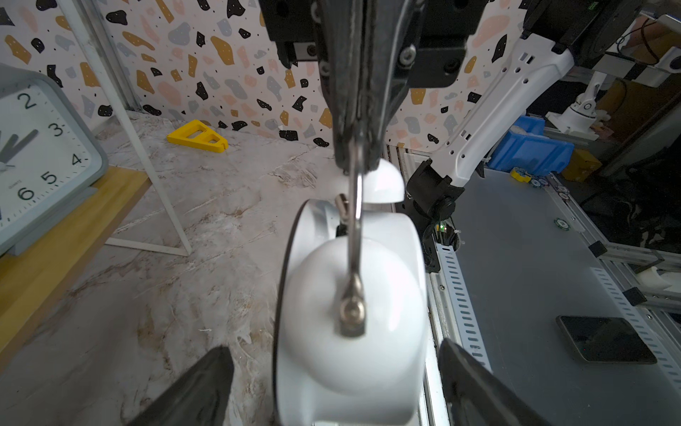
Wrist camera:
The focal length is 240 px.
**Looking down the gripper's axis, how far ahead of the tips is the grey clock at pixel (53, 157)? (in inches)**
6.3 inches

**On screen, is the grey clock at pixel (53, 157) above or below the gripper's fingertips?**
above

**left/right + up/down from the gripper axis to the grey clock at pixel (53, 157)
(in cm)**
26.4 centimeters to the left, then 3.8 centimeters up

